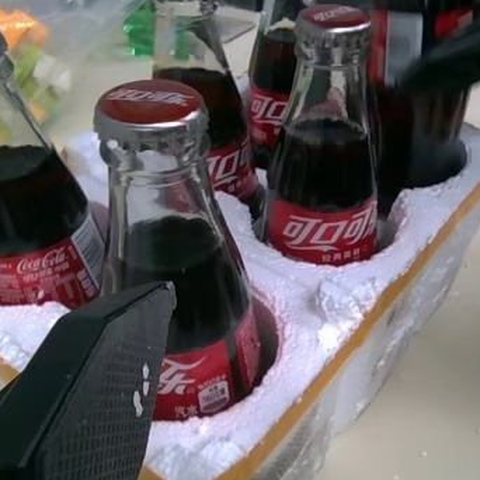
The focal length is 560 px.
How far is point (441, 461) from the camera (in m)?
0.26
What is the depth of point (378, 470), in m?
0.26
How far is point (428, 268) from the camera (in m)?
0.26
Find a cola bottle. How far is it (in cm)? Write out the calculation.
Position in the image: (322, 176)
Opposite edges: (320, 4), (320, 263)
Apparent span = 263 - 4 = 259 px
Actual span ≈ 9.8 cm
Distance = focal length · actual span / apparent span = 560 · 9.8 / 259 = 21.2 cm
